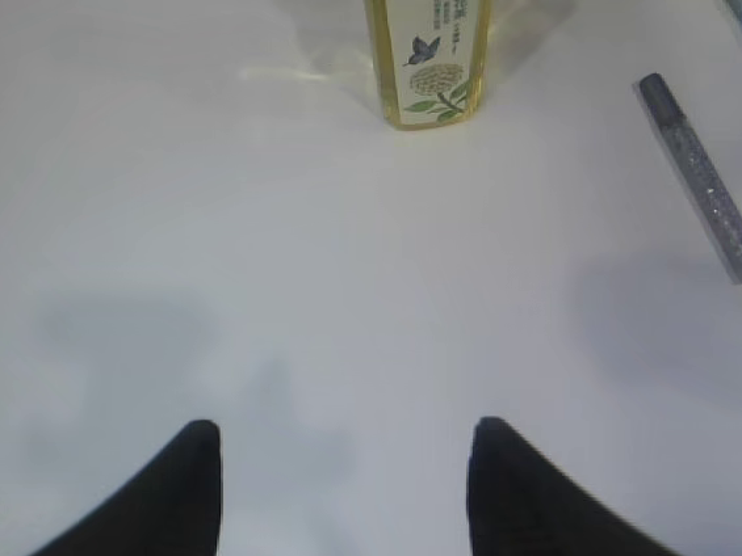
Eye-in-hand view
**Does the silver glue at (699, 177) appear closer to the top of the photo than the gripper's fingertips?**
Yes.

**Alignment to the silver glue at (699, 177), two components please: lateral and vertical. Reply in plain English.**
19.4 centimetres right and 0.5 centimetres up to line up with the silver glue at (699, 177).

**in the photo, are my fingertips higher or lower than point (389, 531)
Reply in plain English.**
The fingertips are higher in the photo.

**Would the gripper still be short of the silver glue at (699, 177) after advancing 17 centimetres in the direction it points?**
yes

